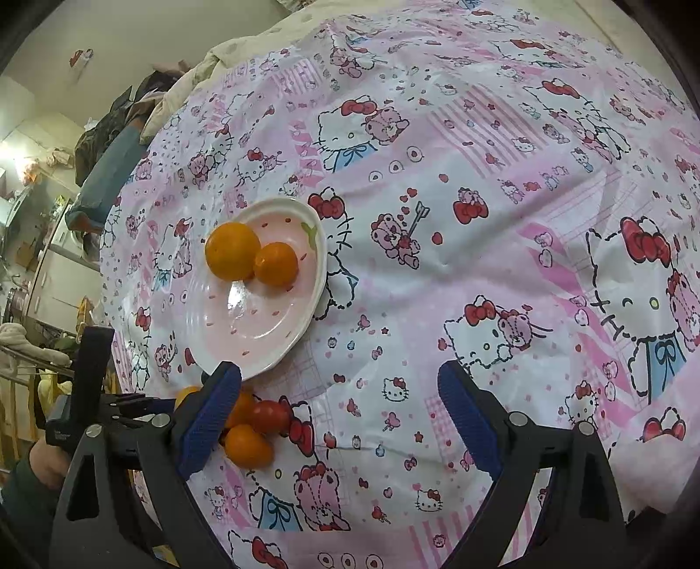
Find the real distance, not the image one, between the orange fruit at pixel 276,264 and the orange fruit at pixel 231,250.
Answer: 5.8 centimetres
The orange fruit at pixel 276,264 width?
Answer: 4.2 centimetres
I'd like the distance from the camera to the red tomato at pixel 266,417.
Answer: 19.9 centimetres
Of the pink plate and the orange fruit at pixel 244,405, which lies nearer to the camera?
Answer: the orange fruit
